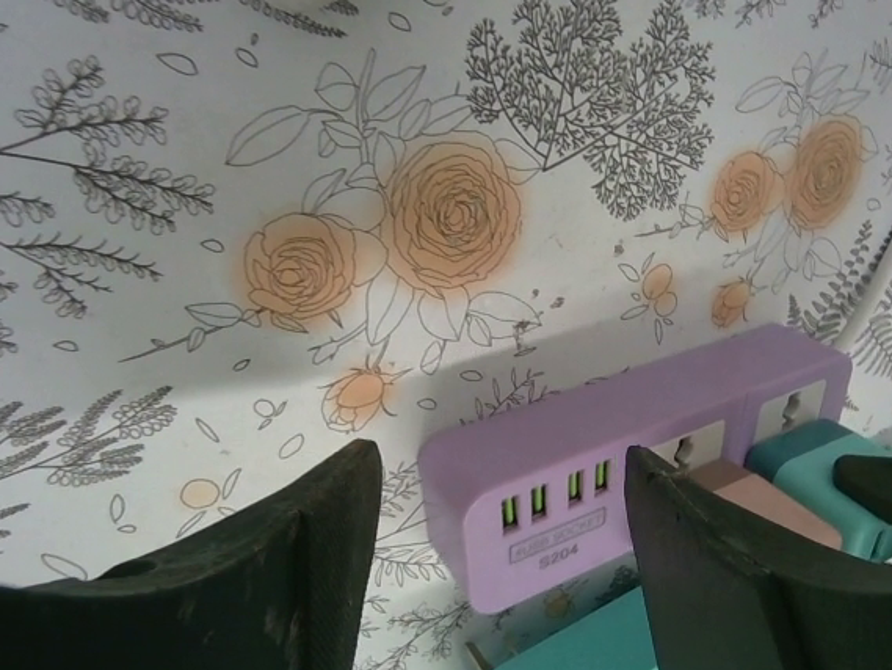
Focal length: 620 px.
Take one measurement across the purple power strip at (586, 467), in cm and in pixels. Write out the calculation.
True size ≈ 15.7 cm
Edges: (430, 539), (840, 353)
Size in pixels = √((840 − 430)² + (539 − 353)²) = 450 px
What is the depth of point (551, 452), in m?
0.176
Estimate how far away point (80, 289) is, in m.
0.130
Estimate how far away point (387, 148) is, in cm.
14.8
